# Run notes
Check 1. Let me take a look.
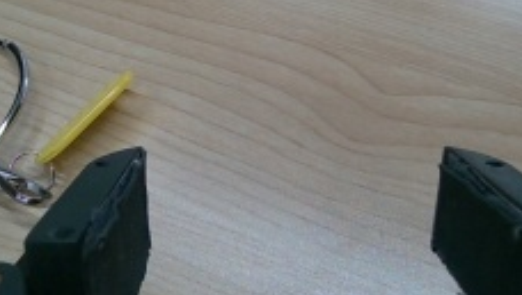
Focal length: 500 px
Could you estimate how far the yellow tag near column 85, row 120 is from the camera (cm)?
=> 17.2 centimetres
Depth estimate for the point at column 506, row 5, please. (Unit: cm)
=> 20.7 centimetres
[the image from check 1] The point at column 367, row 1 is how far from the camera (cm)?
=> 21.5 centimetres
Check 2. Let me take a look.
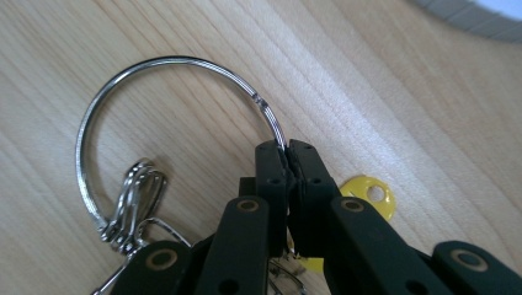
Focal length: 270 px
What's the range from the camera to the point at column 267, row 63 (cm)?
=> 11.4 centimetres
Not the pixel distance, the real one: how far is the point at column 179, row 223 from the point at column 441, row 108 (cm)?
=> 12.5 centimetres
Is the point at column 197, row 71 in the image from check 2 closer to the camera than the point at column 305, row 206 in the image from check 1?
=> Yes
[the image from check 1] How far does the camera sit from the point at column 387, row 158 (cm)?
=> 17.0 centimetres
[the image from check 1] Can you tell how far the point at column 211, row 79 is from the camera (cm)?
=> 19.6 centimetres
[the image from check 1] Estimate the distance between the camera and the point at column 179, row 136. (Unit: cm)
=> 18.1 centimetres
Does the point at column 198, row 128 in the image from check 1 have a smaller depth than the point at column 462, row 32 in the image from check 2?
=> No
